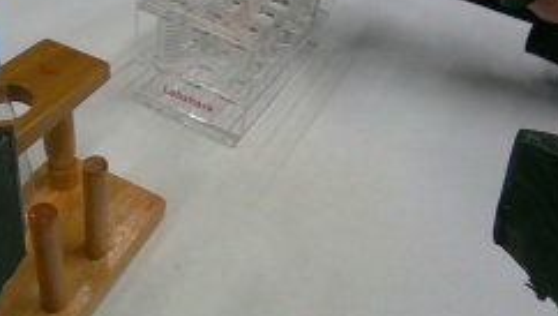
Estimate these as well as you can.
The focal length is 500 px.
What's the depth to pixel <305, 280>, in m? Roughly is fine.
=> approximately 0.26 metres
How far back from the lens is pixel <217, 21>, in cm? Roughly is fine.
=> approximately 28 centimetres
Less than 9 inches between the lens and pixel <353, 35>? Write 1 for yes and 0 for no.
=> 0
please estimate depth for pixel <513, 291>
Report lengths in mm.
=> approximately 280 millimetres
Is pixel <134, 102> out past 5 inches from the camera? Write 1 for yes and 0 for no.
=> 1
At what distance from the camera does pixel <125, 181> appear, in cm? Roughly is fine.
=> approximately 26 centimetres
